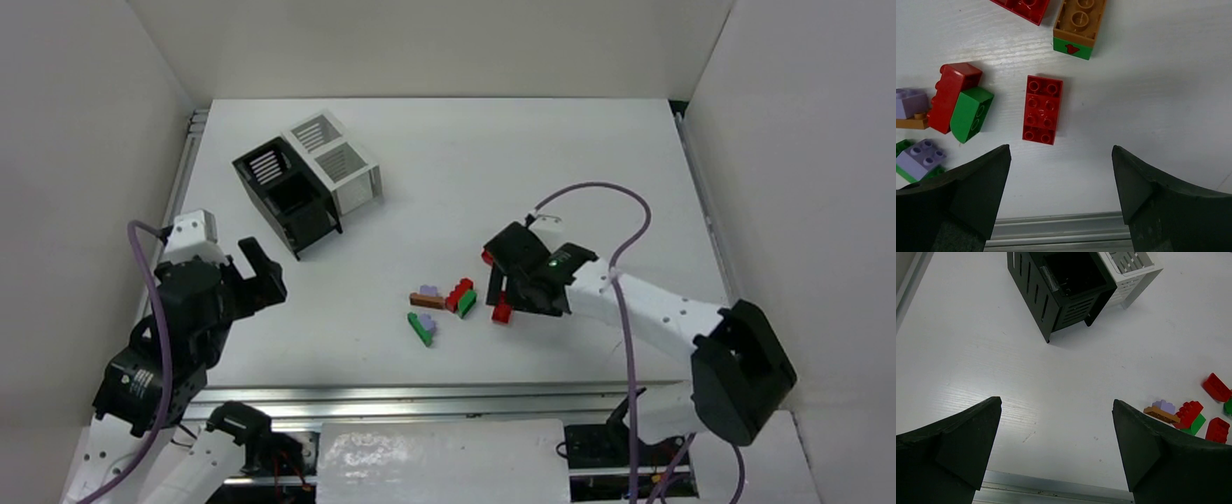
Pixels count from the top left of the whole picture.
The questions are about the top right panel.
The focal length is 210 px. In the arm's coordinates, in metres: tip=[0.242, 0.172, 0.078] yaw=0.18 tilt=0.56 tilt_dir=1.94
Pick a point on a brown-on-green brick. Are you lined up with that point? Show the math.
Brown-on-green brick: pixel (1077, 23)
Where the gripper would land: (1071, 122)
Offset right in the image ≈ 0.008 m
Offset up in the image ≈ 0.088 m
Image right, in the arm's axes = (cos(yaw), sin(yaw)) = (cos(0.18), sin(0.18)) = (0.984, 0.179)
Image up, in the arm's axes = (-sin(yaw), cos(yaw)) = (-0.179, 0.984)
Move = offset right × image right + offset up × image up = 0.008 × (0.984, 0.179) + 0.088 × (-0.179, 0.984) = (-0.008, 0.088) m
Target = tip + move = (0.242, 0.172) + (-0.008, 0.088) = (0.234, 0.260) m
Length of the move = √((-0.008)² + 0.088²) = 0.088 m
Lined up (within 0.02 m)? 0.088 ≥ 0.02, so no
